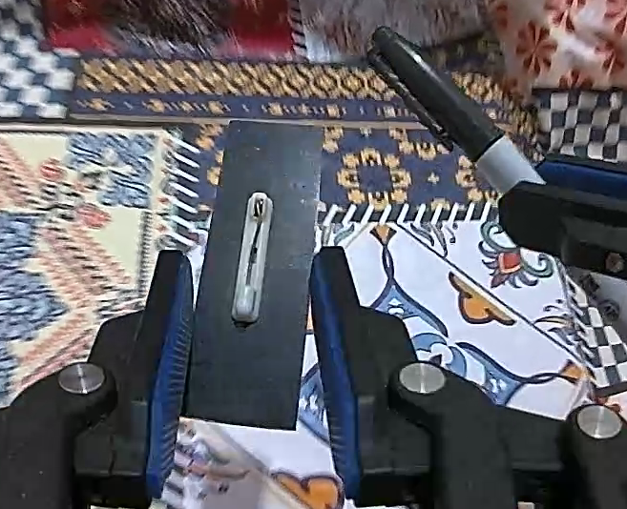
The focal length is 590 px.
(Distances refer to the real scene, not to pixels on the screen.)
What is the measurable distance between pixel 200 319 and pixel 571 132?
389 millimetres

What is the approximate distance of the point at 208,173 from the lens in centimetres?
31.9

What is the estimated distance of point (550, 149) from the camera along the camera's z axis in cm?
41.9

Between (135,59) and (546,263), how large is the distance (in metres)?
0.285

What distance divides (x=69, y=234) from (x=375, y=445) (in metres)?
0.251

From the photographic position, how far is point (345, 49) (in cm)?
43.9

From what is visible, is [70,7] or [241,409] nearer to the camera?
[241,409]

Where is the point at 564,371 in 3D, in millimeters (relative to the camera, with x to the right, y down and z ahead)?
(132, 67, 288)

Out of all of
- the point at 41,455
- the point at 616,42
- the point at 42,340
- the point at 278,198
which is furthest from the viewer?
the point at 616,42

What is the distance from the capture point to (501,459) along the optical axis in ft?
0.233

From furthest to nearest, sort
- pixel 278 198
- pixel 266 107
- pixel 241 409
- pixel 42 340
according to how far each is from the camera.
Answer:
pixel 266 107 → pixel 42 340 → pixel 278 198 → pixel 241 409

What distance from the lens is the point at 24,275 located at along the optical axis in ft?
0.893

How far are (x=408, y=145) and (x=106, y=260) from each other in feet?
0.619

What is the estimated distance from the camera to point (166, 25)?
429 millimetres

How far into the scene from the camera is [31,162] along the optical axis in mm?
305

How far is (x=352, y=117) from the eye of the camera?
0.356 meters

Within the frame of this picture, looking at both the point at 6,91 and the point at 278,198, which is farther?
the point at 6,91

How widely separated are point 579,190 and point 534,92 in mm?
304

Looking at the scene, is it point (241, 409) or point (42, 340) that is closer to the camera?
point (241, 409)

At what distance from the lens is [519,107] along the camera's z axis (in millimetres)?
434

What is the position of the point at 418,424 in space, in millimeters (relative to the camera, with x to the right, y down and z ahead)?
(15, 25, 81)

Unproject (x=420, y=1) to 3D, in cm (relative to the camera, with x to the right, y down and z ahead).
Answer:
(8.9, -19.7, 43.0)

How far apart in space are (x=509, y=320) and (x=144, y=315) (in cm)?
24.1
